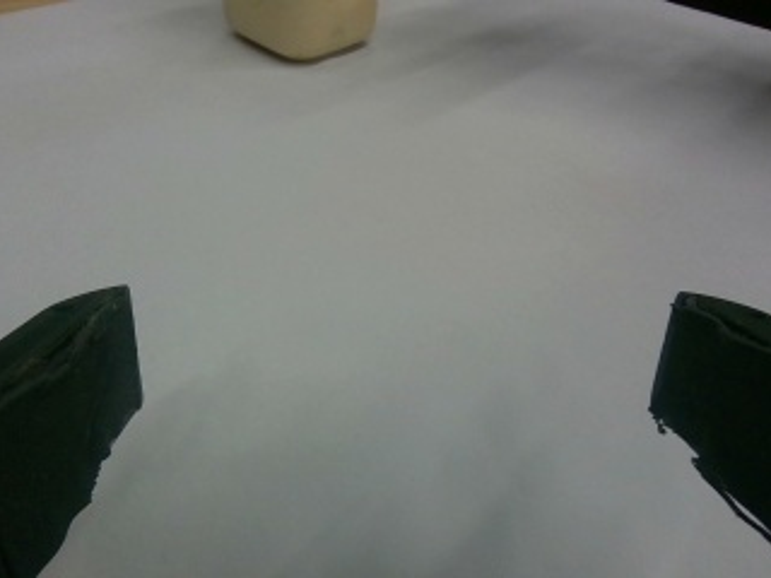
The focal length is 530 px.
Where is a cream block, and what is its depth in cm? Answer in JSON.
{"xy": [307, 30], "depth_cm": 31.5}
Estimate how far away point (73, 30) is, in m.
0.34
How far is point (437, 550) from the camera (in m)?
0.14
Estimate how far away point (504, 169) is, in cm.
26.8
